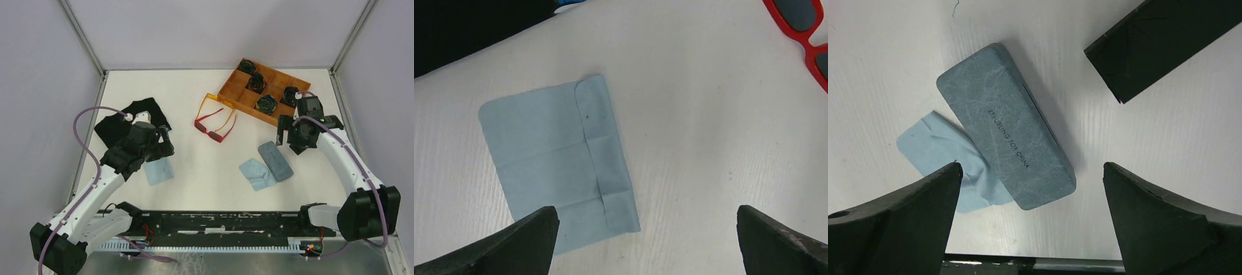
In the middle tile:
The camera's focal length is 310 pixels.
Operator: Give me the width of the flat light blue cloth near (558, 160), please. Answer in inches. Number only.
Robot: 4.0
Operator: Please tell me the depth of the flat light blue cloth near (558, 160) as seen from the camera. Answer in inches. Number only.
Robot: 10.2
